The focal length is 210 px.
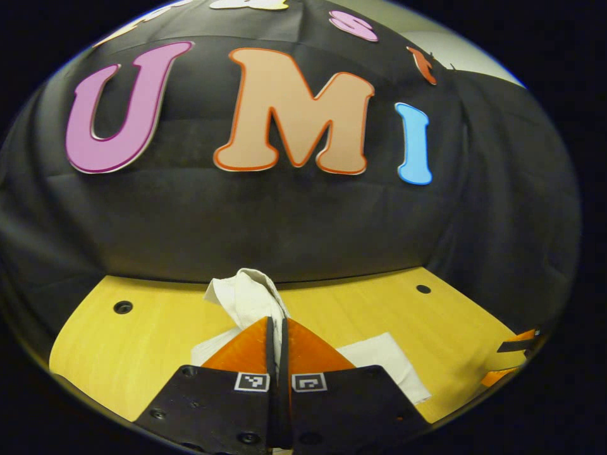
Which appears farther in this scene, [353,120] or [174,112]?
[353,120]

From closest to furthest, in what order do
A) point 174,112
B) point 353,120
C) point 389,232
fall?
point 174,112
point 353,120
point 389,232

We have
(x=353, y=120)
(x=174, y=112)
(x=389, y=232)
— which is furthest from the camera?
(x=389, y=232)

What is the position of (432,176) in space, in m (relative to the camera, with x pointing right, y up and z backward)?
(0.409, 0.180, -0.525)

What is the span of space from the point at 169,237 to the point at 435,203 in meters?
0.774

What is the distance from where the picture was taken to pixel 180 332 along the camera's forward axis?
1.034ft

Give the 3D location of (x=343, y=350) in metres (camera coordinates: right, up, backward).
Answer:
(0.089, -0.277, -0.330)

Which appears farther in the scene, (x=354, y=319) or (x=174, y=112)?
(x=354, y=319)

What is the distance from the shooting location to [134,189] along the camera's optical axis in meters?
0.269

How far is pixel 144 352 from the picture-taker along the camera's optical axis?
223 millimetres

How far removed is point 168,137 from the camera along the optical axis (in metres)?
0.251

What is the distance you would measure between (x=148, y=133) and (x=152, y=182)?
0.104m

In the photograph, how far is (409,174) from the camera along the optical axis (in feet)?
1.588

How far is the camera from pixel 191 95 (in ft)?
0.745

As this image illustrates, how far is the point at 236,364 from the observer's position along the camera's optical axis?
0.071 metres

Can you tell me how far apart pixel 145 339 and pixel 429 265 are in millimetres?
1011

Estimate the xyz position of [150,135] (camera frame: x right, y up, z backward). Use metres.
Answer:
(-0.251, 0.181, -0.233)

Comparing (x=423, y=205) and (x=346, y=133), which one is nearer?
(x=346, y=133)

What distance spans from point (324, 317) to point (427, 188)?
1.702ft

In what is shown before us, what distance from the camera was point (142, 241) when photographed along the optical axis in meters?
0.327

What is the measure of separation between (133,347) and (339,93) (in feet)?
2.348

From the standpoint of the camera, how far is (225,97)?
253 mm

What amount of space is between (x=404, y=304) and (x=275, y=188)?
0.495 meters
